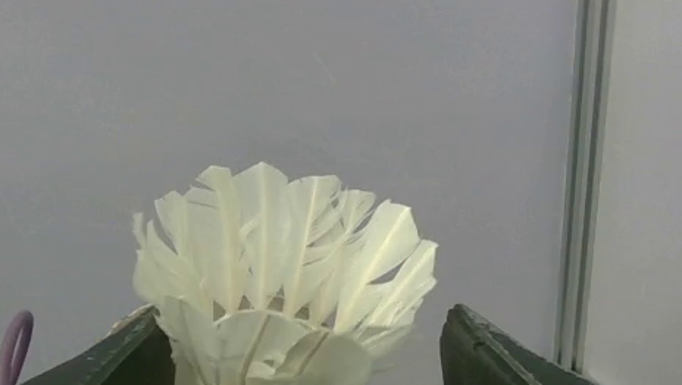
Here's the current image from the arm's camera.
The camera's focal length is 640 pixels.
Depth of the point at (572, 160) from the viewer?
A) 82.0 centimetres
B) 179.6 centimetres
A
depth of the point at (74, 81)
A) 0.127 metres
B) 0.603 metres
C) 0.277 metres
B
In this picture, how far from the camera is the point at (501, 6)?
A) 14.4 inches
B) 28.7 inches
B
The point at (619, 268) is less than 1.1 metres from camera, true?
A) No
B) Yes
B
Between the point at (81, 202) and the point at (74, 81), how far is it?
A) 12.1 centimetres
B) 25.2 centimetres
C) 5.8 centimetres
A
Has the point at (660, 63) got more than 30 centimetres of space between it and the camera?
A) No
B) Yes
B
